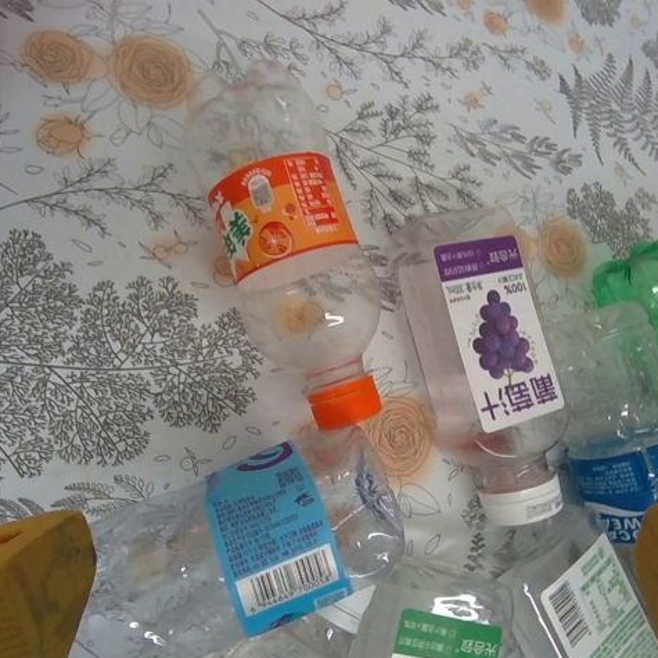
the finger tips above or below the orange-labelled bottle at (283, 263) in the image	Below.
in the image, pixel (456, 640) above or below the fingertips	Below.
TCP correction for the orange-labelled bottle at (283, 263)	Left 0.031 metres and up 0.003 metres.
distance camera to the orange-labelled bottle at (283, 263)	0.217 metres.
